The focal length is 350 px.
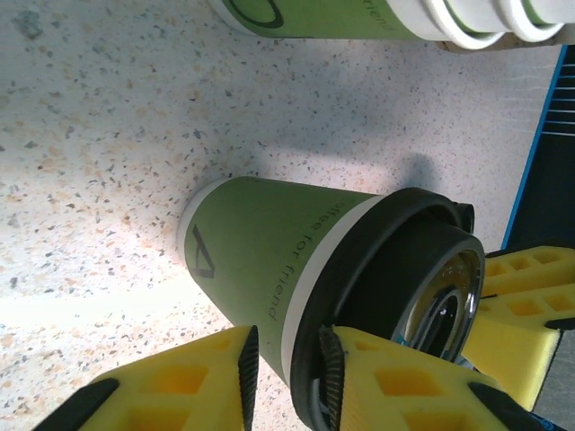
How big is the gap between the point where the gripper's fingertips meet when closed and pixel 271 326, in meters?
0.01

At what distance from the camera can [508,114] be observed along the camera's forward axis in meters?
0.45

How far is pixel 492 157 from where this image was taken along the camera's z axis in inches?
17.73

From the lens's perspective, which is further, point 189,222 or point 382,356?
point 189,222

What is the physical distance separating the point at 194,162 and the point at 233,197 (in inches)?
1.38

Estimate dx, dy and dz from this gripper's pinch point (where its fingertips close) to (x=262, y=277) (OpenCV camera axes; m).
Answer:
(-0.009, -0.014, 0.020)

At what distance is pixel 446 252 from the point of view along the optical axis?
0.10 metres

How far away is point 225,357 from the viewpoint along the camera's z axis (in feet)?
0.23

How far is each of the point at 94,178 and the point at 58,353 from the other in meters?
0.08

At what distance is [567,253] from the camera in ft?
0.51

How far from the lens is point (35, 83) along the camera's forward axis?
0.12 meters

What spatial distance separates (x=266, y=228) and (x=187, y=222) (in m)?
0.06

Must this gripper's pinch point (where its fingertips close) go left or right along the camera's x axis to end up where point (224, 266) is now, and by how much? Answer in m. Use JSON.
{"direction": "left", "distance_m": 0.025}

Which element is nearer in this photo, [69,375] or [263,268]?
[263,268]

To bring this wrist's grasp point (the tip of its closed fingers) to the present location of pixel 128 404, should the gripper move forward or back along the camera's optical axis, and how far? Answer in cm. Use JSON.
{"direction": "back", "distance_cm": 3.8}

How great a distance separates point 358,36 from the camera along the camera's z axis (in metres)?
0.12

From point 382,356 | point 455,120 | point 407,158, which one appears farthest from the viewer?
point 455,120

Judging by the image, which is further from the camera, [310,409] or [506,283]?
[506,283]

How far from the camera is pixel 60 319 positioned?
0.489 feet

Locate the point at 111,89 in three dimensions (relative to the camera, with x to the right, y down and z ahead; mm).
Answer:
(-71, -51, 140)

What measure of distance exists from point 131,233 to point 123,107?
0.182 ft

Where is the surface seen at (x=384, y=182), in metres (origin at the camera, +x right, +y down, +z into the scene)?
(0.082, -0.027, 0.293)

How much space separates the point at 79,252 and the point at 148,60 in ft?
0.28

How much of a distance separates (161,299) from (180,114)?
93 millimetres

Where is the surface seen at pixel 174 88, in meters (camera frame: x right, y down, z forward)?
(-0.051, -0.057, 0.157)

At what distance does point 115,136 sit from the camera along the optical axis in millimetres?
146

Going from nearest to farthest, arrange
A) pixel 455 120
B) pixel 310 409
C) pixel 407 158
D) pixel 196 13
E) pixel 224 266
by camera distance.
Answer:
pixel 310 409 → pixel 224 266 → pixel 196 13 → pixel 407 158 → pixel 455 120
